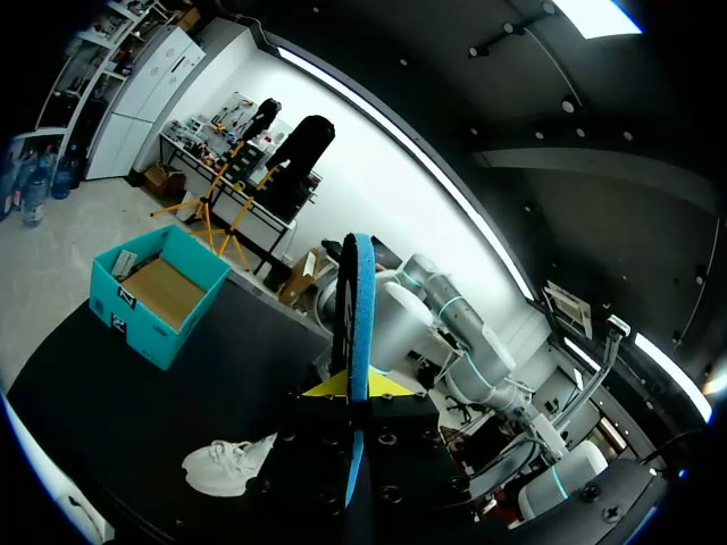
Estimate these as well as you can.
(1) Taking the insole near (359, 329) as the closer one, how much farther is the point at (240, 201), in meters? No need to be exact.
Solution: About 2.8 meters.
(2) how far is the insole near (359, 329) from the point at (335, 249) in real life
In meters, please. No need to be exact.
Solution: About 2.9 meters.
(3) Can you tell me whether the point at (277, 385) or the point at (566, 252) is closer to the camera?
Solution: The point at (277, 385).
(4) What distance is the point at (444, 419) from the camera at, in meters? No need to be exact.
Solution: About 2.8 meters.
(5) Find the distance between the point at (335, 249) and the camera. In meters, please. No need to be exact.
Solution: About 2.9 meters.
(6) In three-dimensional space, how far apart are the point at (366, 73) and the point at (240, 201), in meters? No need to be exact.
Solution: About 2.4 meters.
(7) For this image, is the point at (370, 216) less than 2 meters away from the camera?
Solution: No.
